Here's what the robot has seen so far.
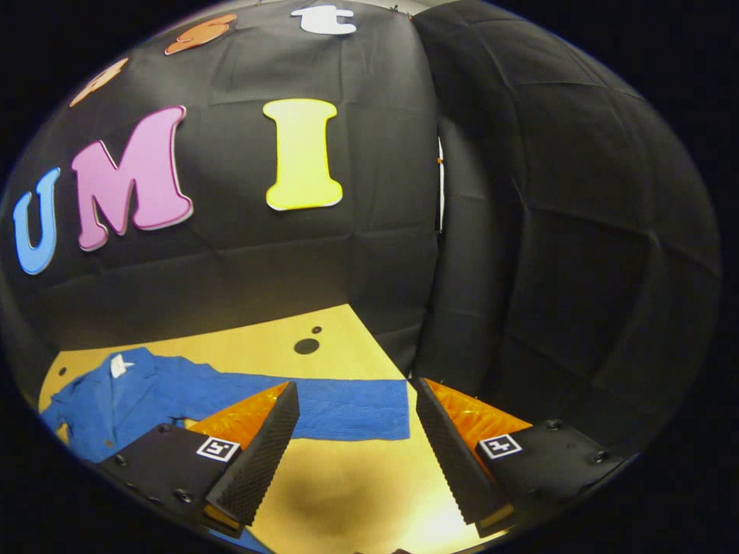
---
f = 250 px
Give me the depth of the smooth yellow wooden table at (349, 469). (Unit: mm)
202 mm.

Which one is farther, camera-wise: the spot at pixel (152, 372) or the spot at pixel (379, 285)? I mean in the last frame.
The spot at pixel (379, 285).

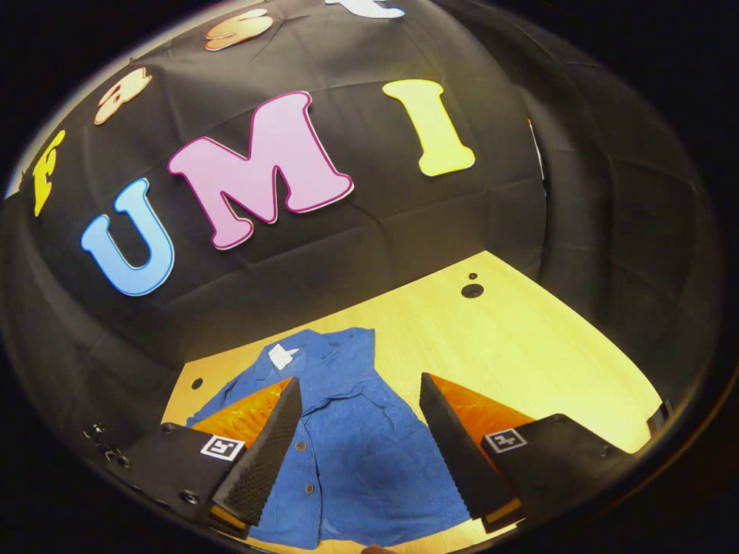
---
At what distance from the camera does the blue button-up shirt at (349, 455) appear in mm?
280 mm.

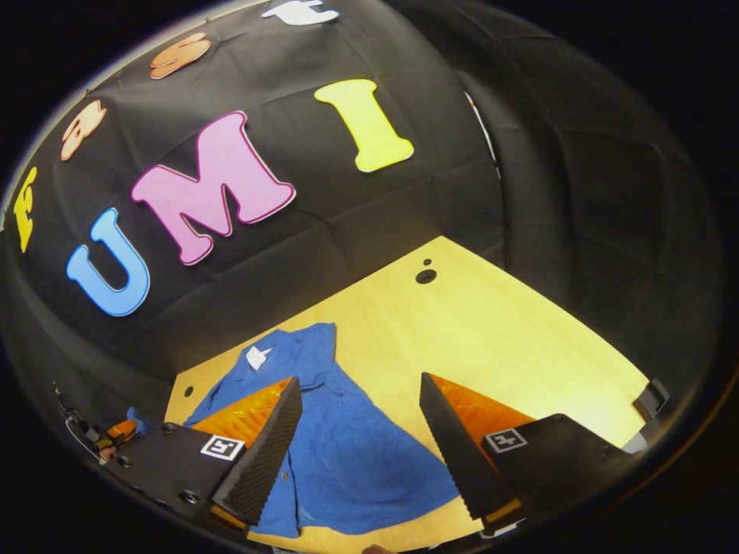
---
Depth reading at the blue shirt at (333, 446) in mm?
294 mm.

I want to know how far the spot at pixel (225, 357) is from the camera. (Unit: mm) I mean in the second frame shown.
660 mm.

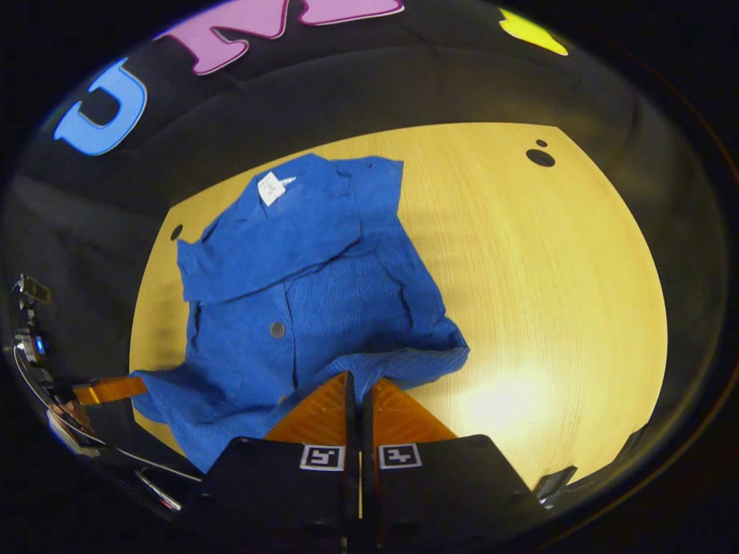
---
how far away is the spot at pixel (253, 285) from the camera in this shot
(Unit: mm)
320 mm.

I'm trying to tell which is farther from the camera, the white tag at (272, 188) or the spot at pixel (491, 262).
The white tag at (272, 188).

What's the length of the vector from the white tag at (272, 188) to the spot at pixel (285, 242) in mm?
191 mm.

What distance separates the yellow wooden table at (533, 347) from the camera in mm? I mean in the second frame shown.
353 mm.

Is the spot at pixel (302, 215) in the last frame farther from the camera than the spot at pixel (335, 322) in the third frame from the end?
No.

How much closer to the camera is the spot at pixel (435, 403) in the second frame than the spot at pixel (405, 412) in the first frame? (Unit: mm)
178 mm.

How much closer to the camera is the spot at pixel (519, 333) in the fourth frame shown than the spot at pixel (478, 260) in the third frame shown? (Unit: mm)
348 mm.

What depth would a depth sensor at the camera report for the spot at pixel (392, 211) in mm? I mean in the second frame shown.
560 mm.

